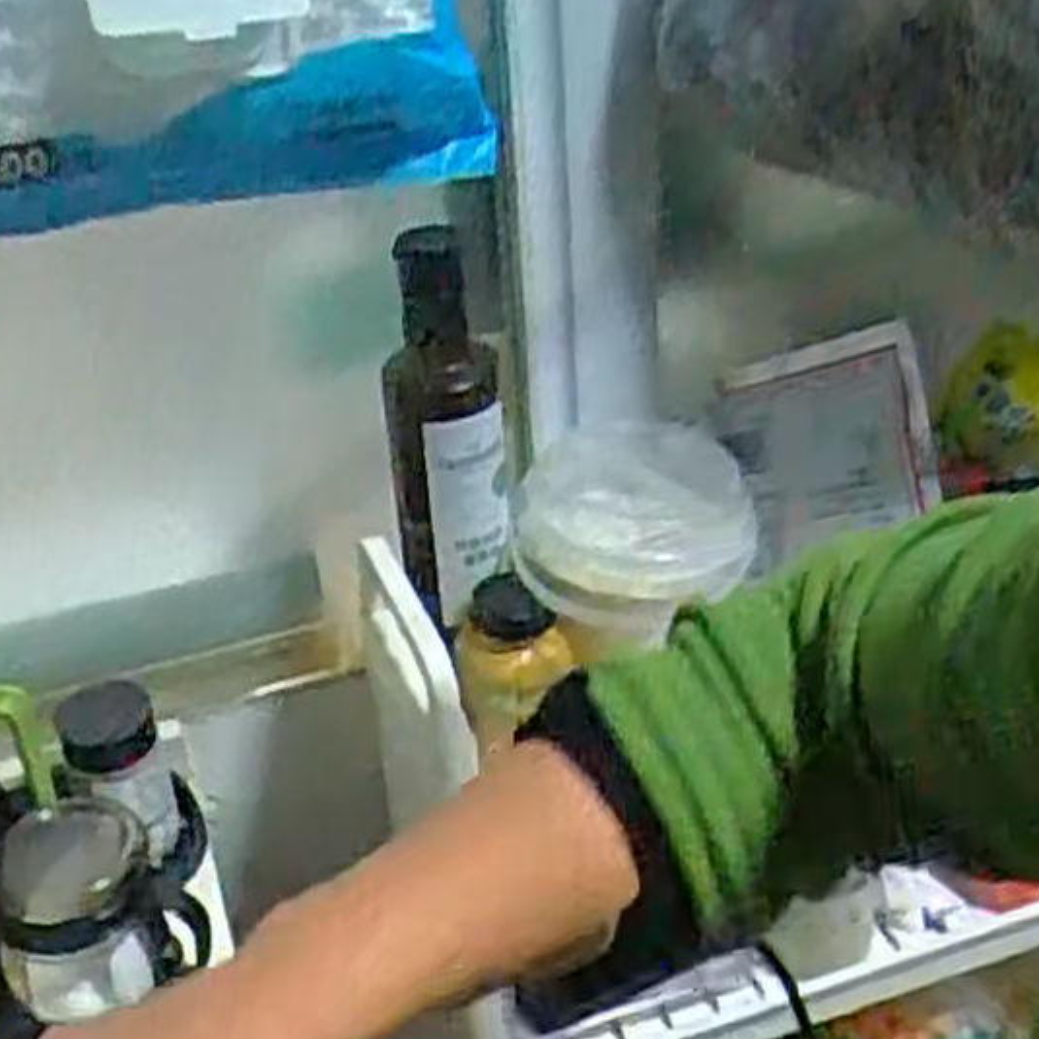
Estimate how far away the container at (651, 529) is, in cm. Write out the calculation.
Edge pixels: (513, 528), (758, 528)
Physical size ≈ 12.5 cm
Size in the image = 758 - 513 = 245 px
Focal length ≈ 1480 px
Depth = focal length * physical size / size in the image = 1480 * 12.5 / 245 = 75.5 cm
